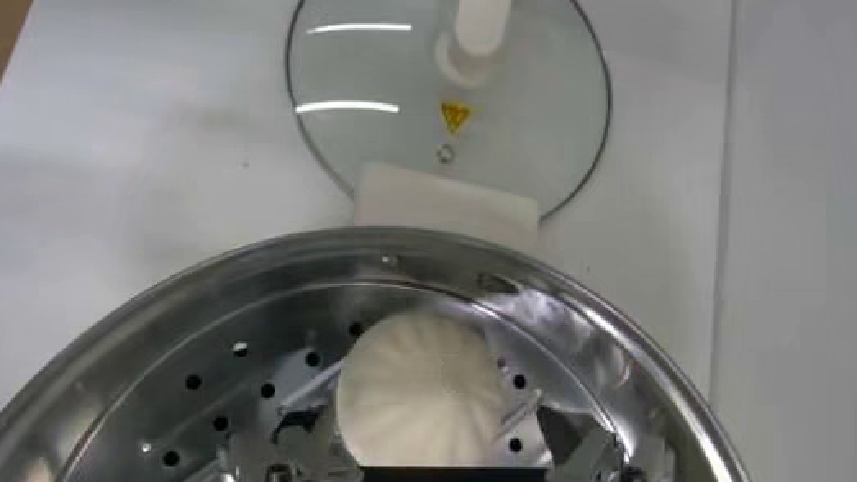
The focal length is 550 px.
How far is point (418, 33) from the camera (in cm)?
48.0
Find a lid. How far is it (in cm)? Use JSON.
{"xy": [376, 135], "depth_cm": 45.2}
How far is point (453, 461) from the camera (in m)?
0.221
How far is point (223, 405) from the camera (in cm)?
24.2
